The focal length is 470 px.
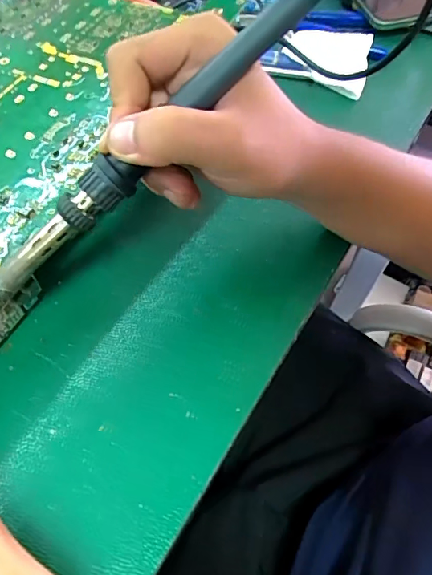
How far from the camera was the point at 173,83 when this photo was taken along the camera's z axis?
0.207 meters

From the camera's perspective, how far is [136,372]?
0.248m

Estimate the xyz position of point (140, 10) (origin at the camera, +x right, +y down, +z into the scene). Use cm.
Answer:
(-5.9, -21.5, 35.1)

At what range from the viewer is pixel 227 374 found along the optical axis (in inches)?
9.89

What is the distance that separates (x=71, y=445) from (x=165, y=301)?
0.093 meters

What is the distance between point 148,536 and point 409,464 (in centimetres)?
19.6

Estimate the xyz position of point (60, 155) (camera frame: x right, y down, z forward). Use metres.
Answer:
(-0.092, -0.078, 0.271)

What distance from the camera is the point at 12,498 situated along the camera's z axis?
20.9cm

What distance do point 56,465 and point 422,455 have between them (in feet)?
0.765

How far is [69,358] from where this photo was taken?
249 millimetres

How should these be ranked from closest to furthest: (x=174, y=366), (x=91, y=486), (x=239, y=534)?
1. (x=91, y=486)
2. (x=174, y=366)
3. (x=239, y=534)

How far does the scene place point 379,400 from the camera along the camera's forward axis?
41.5 centimetres

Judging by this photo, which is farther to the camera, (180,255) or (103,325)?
(180,255)

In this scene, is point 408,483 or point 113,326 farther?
point 408,483

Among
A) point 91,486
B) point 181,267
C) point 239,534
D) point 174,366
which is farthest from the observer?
point 239,534

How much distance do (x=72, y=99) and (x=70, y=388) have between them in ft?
0.615

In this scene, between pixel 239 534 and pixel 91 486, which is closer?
pixel 91 486

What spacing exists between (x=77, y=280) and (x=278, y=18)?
0.175 meters

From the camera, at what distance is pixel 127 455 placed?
22.4 centimetres

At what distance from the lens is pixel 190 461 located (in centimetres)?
22.5

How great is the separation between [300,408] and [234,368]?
0.617 feet

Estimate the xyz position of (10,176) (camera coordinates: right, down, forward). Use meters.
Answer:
(-0.119, -0.064, 0.263)

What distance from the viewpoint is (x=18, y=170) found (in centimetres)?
26.5
